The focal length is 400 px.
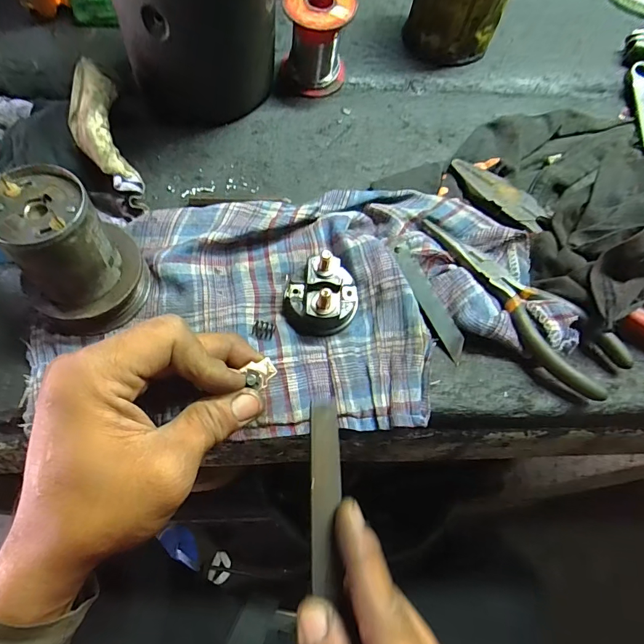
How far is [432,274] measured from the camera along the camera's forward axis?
28.0 centimetres

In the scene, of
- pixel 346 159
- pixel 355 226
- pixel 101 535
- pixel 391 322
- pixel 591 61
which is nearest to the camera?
pixel 101 535

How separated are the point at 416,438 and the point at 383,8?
40.2cm

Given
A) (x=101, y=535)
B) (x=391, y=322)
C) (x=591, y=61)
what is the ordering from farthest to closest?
(x=591, y=61)
(x=391, y=322)
(x=101, y=535)

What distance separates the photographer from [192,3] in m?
0.26

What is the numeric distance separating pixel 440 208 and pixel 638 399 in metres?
0.17

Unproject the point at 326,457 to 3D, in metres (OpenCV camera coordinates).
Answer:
(0.001, 0.066, 0.185)

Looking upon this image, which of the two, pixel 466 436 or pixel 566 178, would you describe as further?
pixel 566 178

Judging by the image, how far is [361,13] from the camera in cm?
42.0

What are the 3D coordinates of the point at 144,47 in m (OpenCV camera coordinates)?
(-0.122, -0.181, 0.287)

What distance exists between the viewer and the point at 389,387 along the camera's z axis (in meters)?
0.25

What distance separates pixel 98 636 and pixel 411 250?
0.42 meters

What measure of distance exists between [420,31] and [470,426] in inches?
13.16

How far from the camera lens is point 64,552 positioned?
0.15 metres

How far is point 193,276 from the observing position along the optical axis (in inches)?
10.33

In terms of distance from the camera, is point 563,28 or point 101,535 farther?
point 563,28

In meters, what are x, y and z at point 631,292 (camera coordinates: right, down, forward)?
(0.192, -0.015, 0.279)

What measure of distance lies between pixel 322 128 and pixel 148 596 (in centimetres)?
46.4

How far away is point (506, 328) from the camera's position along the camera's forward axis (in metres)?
0.26

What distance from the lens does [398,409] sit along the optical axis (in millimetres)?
240

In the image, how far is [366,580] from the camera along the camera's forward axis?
0.523 feet

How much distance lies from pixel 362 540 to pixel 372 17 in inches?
17.65

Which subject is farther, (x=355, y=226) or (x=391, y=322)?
(x=355, y=226)
